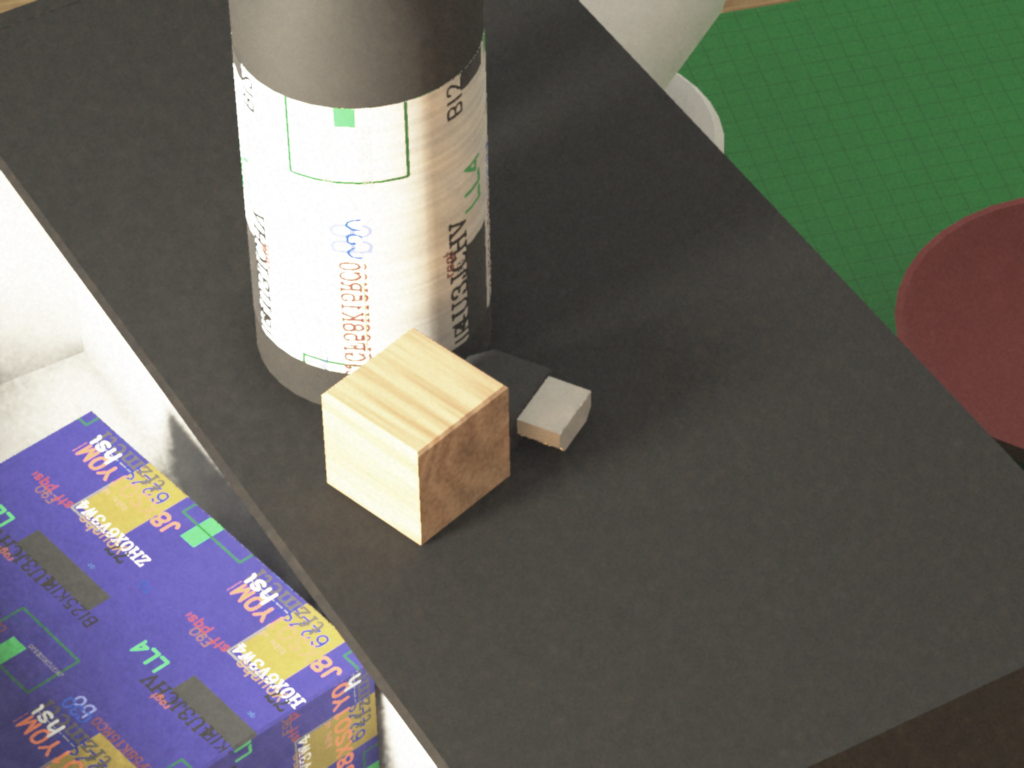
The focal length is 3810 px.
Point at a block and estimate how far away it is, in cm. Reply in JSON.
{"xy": [416, 435], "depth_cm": 101.4}
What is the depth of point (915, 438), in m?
1.060
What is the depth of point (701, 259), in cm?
111.4
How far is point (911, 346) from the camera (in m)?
1.442
